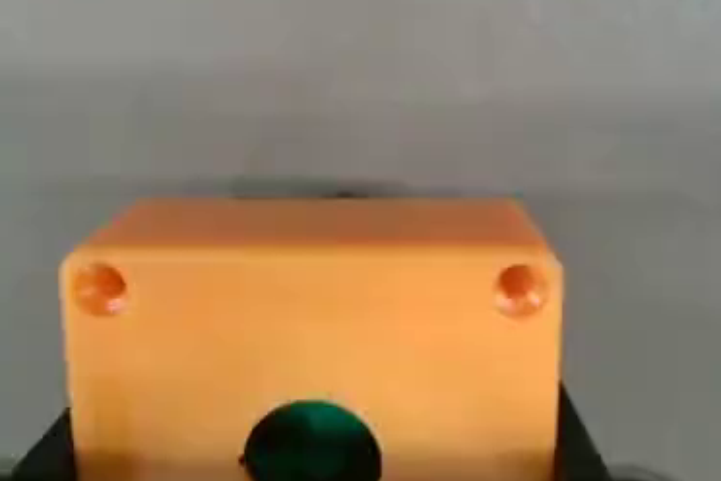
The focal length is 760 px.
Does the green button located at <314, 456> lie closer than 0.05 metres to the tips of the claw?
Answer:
Yes.
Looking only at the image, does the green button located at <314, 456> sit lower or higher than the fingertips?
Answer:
Lower.
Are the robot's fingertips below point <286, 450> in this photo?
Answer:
No.
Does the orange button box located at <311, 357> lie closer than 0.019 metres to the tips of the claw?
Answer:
No.
